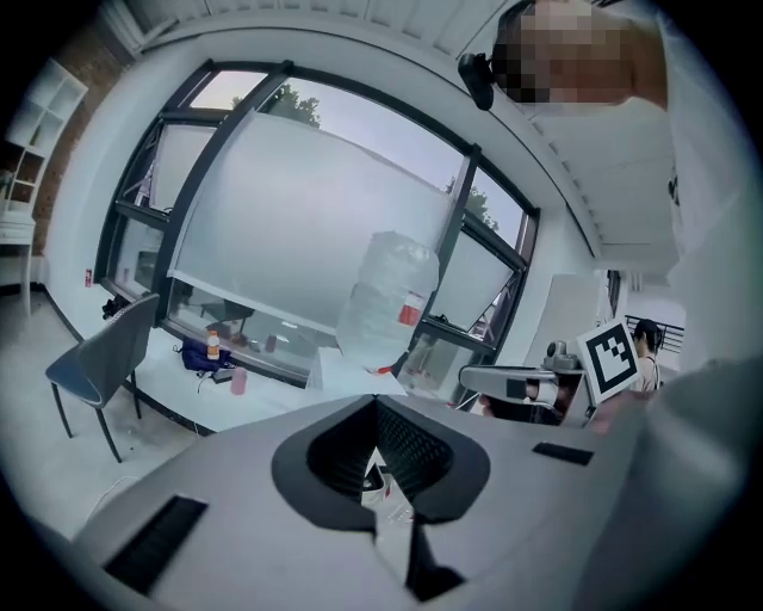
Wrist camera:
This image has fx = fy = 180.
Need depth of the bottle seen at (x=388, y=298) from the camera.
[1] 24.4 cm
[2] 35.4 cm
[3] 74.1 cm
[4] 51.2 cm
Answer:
[4]
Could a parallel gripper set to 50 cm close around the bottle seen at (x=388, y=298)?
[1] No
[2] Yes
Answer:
[2]
